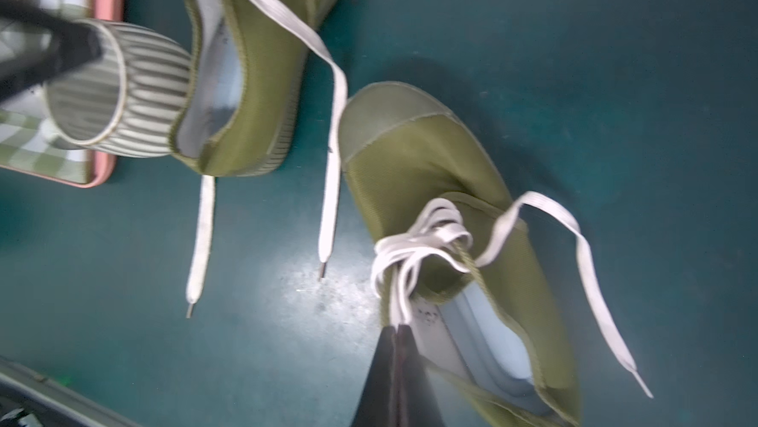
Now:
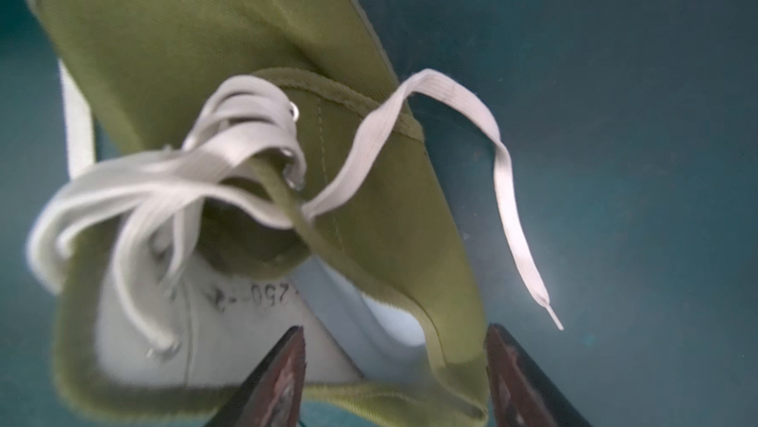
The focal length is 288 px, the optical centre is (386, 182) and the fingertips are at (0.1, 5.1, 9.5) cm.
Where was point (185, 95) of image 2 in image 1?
[403, 202]
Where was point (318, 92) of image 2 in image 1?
[469, 204]
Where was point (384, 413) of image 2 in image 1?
[498, 418]
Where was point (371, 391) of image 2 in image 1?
[489, 398]
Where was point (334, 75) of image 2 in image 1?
[477, 195]
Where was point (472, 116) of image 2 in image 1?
[557, 215]
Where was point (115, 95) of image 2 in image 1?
[372, 202]
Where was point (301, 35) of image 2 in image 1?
[461, 175]
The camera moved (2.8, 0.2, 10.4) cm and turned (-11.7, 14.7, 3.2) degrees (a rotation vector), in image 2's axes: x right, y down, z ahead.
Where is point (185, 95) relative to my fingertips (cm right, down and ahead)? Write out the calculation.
Same point in image 1: (403, 202)
Lens distortion: small
Without the rotation = (403, 202) rotated by (11.7, -14.7, -3.2) degrees = (327, 144)
Shift in x = 327 - 185 = 142 px
Pixels from centre = 327 - 386 = -59 px
Depth = (focal length * move right - pixels from centre * move ahead) / shift = (288 * 2.8 - (-59) * 10.4) / 142 = (806.4 - (-613.6)) / 142 = 1420 / 142 = 10.0 cm
Right of the camera ≈ -7.0 cm
Down from the camera ≈ -2.8 cm
From the fingertips = (right, down, depth) - fingertips = (-7.0, -2.8, 10.0) - (0.1, 5.1, 9.5) = (-7.1, -7.9, 0.5) cm
Is that point where the fingertips would close? no
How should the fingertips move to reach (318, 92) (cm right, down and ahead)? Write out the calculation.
Same point in image 1: (469, 204)
Lens distortion: small
Without the rotation = (469, 204) rotated by (11.7, -14.7, -3.2) degrees = (392, 142)
Shift in x = 392 - 318 = 74 px
Pixels from centre = 392 - 386 = 6 px
Depth = (focal length * move right - pixels from centre * move ahead) / shift = (288 * 2.8 - 6 * 10.4) / 74 = (806.4 - 62.4) / 74 = 744 / 74 = 10.1 cm
Right of the camera ≈ -2.4 cm
Down from the camera ≈ -2.9 cm
From the fingertips = (right, down, depth) - fingertips = (-2.4, -2.9, 10.1) - (0.1, 5.1, 9.5) = (-2.5, -8.0, 0.6) cm
Is that point where the fingertips would close? no
